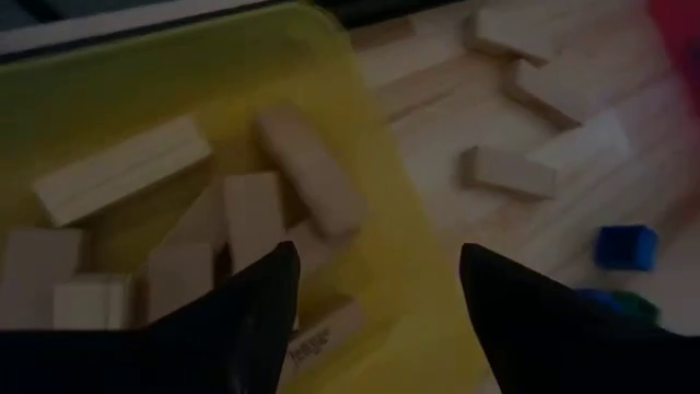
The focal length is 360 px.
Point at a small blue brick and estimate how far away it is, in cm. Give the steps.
Position in the image: (626, 247)
Opposite edges: (625, 270), (627, 226)
Apparent size = sqrt((627 - 625)^2 + (270 - 226)^2) = 44 px
True size ≈ 3.5 cm
Depth = focal length * true size / apparent size = 360 * 3.5 / 44 = 28.6 cm
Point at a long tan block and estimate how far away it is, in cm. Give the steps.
Position in the image: (292, 142)
Opposite edges: (270, 107), (352, 231)
Apparent size = sqrt((352 - 270)^2 + (231 - 107)^2) = 149 px
True size ≈ 8.1 cm
Depth = focal length * true size / apparent size = 360 * 8.1 / 149 = 19.6 cm
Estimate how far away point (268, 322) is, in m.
0.076
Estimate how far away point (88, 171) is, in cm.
15.6
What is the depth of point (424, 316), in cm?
22.7
